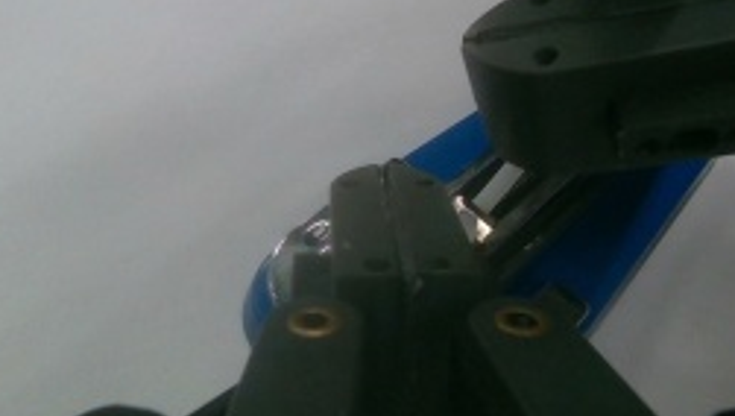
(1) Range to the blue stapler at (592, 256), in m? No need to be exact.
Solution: Close to 0.14 metres.
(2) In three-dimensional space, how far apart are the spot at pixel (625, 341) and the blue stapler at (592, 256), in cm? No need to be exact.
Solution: I get 2 centimetres.
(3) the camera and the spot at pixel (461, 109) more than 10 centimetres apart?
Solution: yep
